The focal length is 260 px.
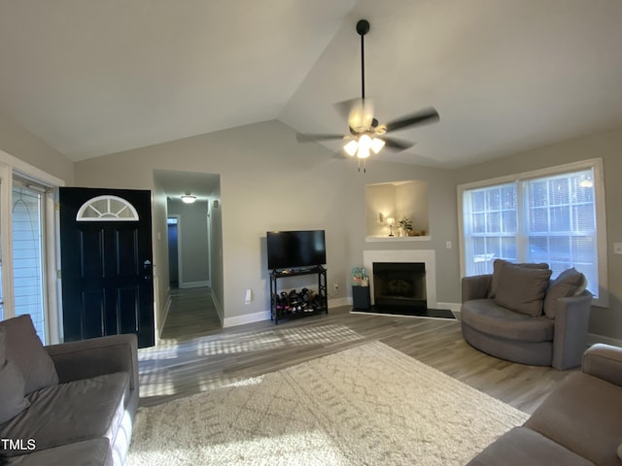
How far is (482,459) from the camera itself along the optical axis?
1.00 metres

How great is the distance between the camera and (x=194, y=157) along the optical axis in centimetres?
383

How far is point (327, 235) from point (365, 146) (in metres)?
2.77

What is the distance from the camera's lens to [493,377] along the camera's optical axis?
7.96ft

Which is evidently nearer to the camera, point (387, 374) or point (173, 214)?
point (387, 374)

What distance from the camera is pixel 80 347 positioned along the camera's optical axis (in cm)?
184

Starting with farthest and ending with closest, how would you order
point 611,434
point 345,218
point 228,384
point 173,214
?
point 173,214 → point 345,218 → point 228,384 → point 611,434

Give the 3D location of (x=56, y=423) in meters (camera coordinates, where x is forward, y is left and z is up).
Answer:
(1.27, 1.23, -0.93)

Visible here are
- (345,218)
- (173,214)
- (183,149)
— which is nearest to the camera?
(183,149)

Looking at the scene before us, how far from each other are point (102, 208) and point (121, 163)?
0.65m

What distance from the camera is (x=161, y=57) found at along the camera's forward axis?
1977 mm

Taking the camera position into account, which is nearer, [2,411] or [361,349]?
[2,411]

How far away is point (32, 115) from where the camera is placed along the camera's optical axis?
7.03 feet

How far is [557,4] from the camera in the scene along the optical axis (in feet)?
5.75

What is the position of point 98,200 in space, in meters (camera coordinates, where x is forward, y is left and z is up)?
(3.19, 2.58, 0.40)

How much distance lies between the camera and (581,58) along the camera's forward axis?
2062mm

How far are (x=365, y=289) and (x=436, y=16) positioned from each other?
3.76 m

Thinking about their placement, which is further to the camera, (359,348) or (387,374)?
(359,348)

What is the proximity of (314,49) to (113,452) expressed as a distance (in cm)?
335

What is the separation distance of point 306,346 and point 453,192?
347 centimetres

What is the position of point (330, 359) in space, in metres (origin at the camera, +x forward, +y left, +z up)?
(2.82, -0.21, -1.36)

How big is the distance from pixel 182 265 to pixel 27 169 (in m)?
5.62

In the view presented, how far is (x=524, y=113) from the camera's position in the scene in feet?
9.05
